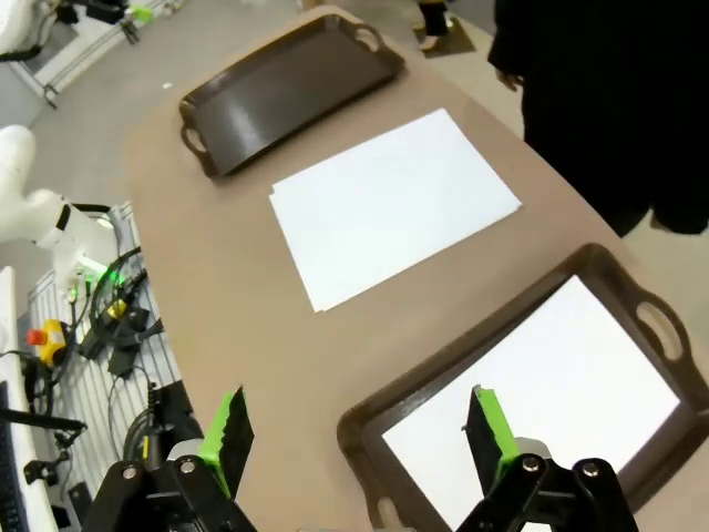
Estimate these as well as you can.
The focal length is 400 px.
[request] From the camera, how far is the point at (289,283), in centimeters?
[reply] approx. 52.9 centimeters
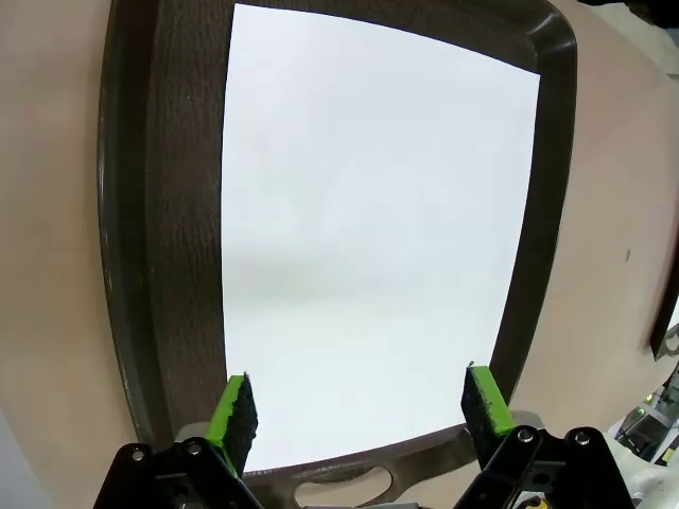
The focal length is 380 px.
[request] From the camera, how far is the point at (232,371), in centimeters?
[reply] approx. 22.5 centimeters
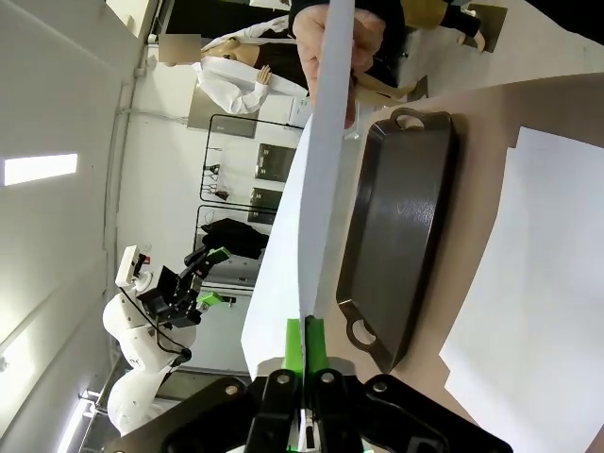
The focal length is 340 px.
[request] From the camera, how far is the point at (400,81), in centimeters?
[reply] approx. 242.8 centimeters
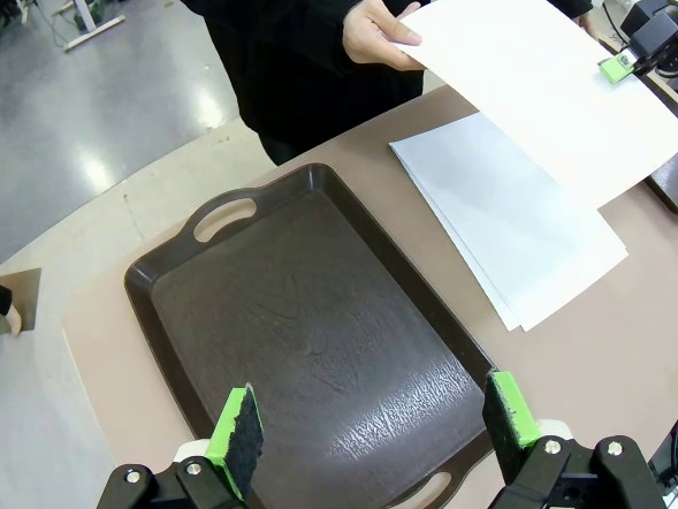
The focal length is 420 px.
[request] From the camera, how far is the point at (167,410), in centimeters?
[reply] approx. 41.1 centimeters
